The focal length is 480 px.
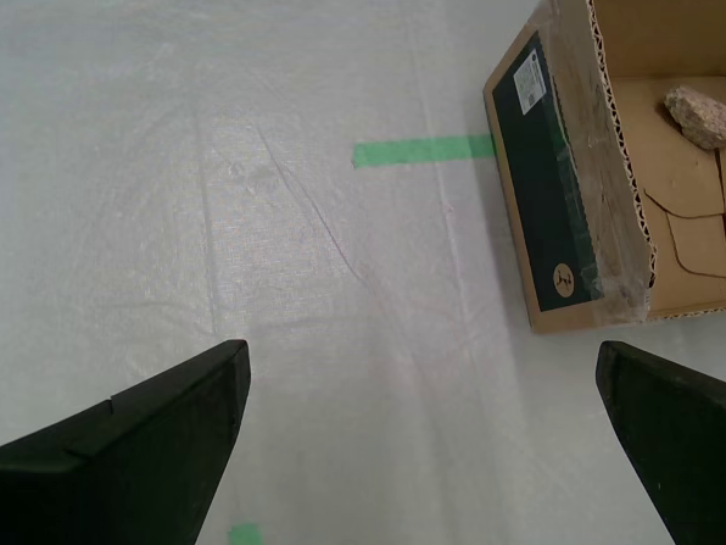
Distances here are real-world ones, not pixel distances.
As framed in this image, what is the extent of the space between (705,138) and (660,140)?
3.3 cm

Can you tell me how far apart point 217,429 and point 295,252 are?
0.243m

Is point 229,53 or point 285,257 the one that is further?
point 229,53

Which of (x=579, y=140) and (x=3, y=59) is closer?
(x=579, y=140)

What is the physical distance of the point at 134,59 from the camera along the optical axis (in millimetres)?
338

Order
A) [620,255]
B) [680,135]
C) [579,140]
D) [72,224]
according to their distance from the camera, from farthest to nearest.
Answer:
[680,135], [72,224], [579,140], [620,255]

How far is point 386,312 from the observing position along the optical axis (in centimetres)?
33.2

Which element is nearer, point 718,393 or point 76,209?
point 718,393

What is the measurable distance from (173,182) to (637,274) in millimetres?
280

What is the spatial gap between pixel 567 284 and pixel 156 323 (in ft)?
0.845

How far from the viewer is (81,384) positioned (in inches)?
11.47

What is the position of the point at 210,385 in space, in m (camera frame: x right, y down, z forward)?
(-0.027, 0.020, 0.086)

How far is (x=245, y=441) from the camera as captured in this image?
11.85 inches

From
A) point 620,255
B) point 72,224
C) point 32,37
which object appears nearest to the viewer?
point 620,255

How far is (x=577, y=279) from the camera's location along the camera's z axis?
279 millimetres

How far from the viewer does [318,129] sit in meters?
0.351

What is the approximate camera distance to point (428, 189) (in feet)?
1.167

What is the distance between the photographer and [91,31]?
1.106ft

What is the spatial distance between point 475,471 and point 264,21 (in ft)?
1.173

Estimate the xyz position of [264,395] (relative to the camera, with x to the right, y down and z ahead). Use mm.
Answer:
(-63, 79, 308)

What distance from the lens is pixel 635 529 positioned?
0.327 metres

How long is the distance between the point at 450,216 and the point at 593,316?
0.418 ft

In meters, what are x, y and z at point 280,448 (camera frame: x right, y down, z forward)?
(-0.053, 0.112, 0.305)
